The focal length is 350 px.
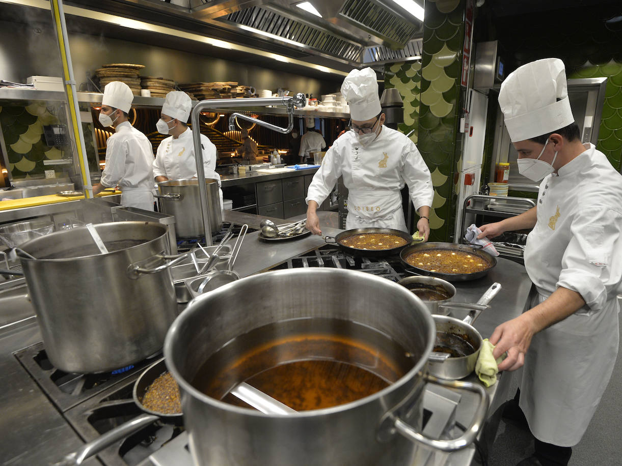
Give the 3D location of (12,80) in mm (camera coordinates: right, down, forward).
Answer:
(-3004, -1547, 3689)

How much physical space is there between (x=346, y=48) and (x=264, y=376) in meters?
5.12

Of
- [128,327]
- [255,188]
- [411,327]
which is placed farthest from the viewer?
[255,188]

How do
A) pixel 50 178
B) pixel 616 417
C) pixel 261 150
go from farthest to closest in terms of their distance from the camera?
1. pixel 261 150
2. pixel 50 178
3. pixel 616 417

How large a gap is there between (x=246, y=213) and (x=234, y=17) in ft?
7.18

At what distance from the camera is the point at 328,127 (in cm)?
899

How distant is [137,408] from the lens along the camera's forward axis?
34.1 inches

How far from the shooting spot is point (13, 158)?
388cm

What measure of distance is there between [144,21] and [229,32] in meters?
1.03

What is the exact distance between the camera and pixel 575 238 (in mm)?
1183

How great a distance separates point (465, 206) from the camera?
3.75 m

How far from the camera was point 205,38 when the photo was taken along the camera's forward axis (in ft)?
15.7

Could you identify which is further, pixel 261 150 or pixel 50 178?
pixel 261 150

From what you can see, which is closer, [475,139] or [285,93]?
[475,139]

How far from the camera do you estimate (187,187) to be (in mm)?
2055

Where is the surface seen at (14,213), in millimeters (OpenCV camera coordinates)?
(-2512, -166, 3095)

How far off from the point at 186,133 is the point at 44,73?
1353 mm

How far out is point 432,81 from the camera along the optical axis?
3.66 metres

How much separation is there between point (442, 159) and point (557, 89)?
243cm

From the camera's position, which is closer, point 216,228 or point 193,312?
point 193,312

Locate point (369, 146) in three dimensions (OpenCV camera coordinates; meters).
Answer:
(0.46, -0.67, 2.72)

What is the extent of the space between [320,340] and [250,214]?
236 cm

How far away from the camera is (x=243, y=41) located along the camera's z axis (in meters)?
5.20
